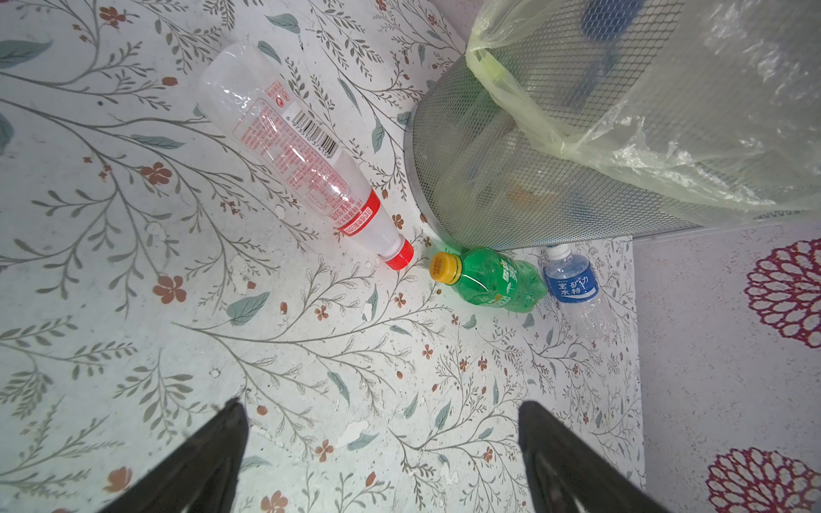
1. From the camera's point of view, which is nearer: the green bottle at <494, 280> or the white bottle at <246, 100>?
the white bottle
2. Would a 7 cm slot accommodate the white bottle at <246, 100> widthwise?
yes
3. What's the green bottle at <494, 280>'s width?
5.8 cm
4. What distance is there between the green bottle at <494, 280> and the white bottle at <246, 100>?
26.1 cm
